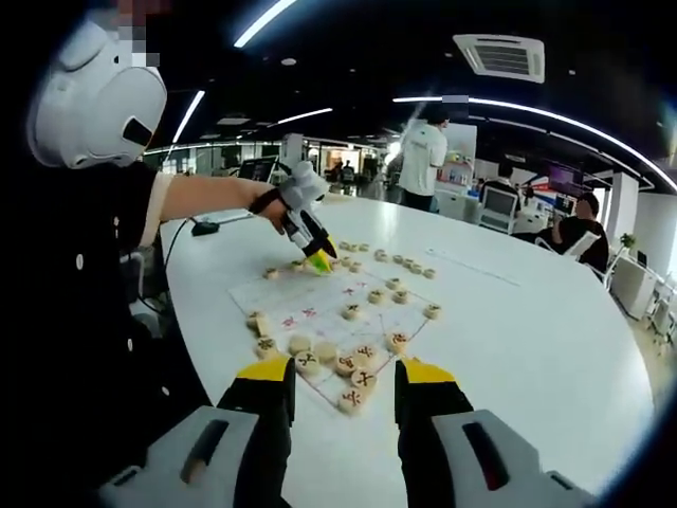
the table at (455,249) ↔ the point at (189,228) distance: 36.6 in.
the table at (455,249) camera distance: 24.9 in.
the point at (310,277) z distance from camera: 16.7 in.
more remote of the point at (189,228) and the point at (348,307): The point at (189,228).
